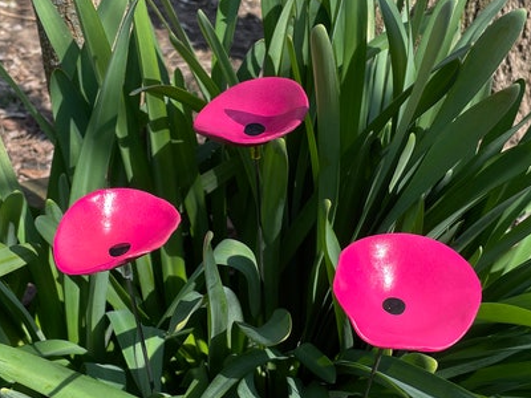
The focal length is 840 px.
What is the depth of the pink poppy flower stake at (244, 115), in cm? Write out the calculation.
Endpoints: (195, 130), (306, 93)
Physical size ~ 15.9 cm
Apparent size = sqrt((306 - 195)**2 + (130 - 93)**2) = 117 px
Depth = focal length * physical size / apparent size = 840 * 15.9 / 117 = 114.2 cm
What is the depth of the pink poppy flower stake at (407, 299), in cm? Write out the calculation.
Endpoints: (332, 290), (481, 290)
Physical size ~ 16.2 cm
Apparent size = 481 - 332 = 149 px
Depth = focal length * physical size / apparent size = 840 * 16.2 / 149 = 91.3 cm
